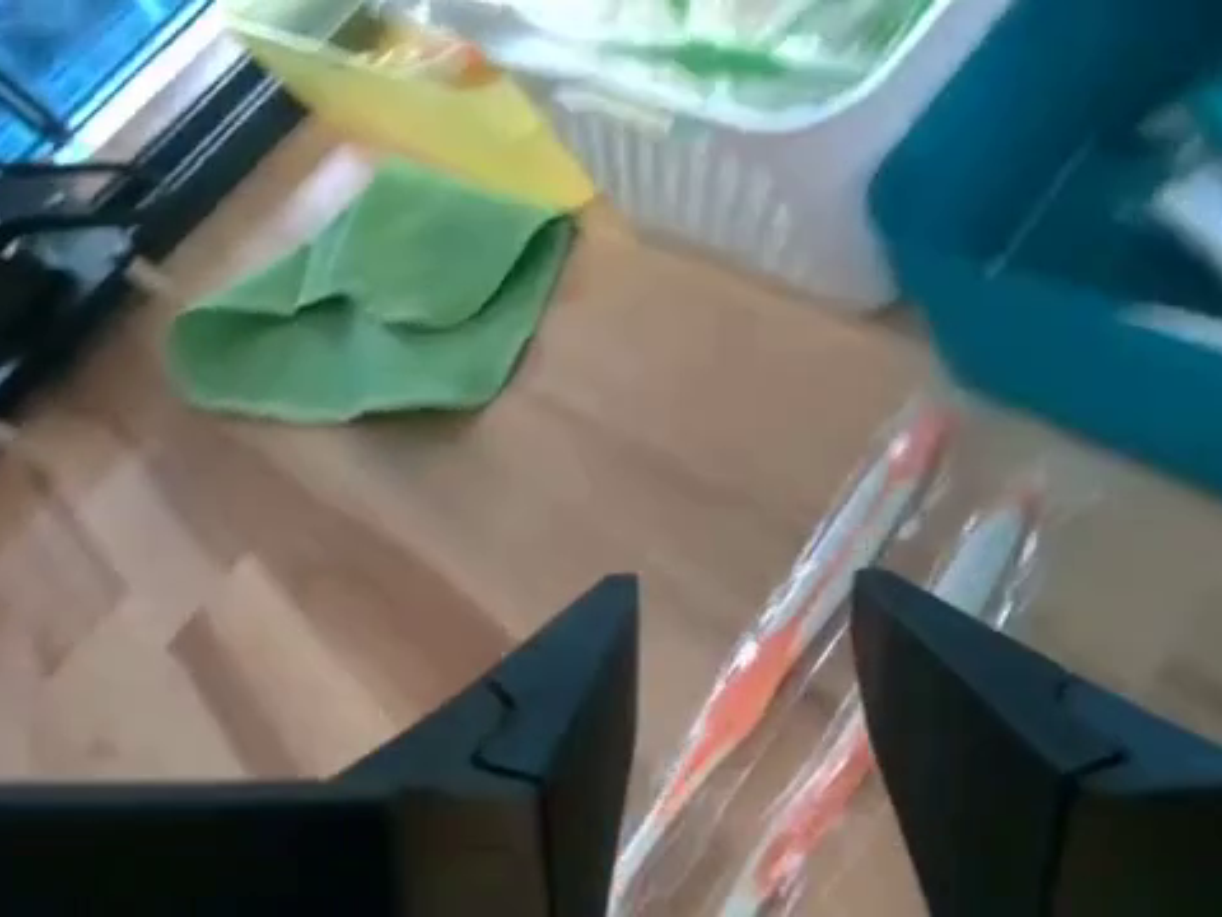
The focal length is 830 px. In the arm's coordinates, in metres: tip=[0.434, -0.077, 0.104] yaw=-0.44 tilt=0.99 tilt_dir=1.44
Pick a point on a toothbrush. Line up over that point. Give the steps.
Toothbrush: pixel (798, 620)
Spot straight below the gripper: (922, 763)
Error right in the picture ≈ -0.026 m
Error up in the picture ≈ 0.038 m
Picture right, in the arm's axes = (cos(yaw), sin(yaw)) = (cos(-0.44), sin(-0.44)) = (0.905, -0.426)
Picture up, in the arm's axes = (-sin(yaw), cos(yaw)) = (0.426, 0.905)
Move = error right × picture right + error up × picture up = -0.026 × (0.905, -0.426) + 0.038 × (0.426, 0.905) = (-0.007, 0.045) m
Goal = tip + move = (0.434, -0.077) + (-0.007, 0.045) = (0.427, -0.032) m
Distance to move = √((-0.007)² + 0.045²) = 0.046 m
Lined up to begin with (within 0.02 m)? 0.046 ≥ 0.02, so no
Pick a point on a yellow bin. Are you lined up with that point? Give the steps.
Yellow bin: pixel (469, 128)
Spot straight below the gripper: (922, 763)
Error right in the picture ≈ -0.121 m
Error up in the picture ≈ 0.229 m
Picture right, in the arm's axes = (cos(yaw), sin(yaw)) = (cos(-0.44), sin(-0.44)) = (0.905, -0.426)
Picture up, in the arm's axes = (-sin(yaw), cos(yaw)) = (0.426, 0.905)
Move = error right × picture right + error up × picture up = -0.121 × (0.905, -0.426) + 0.229 × (0.426, 0.905) = (-0.012, 0.259) m
Goal = tip + move = (0.434, -0.077) + (-0.012, 0.259) = (0.422, 0.182) m
Distance to move = √((-0.012)² + 0.259²) = 0.259 m
Lined up (within 0.02 m)? 0.259 ≥ 0.02, so no
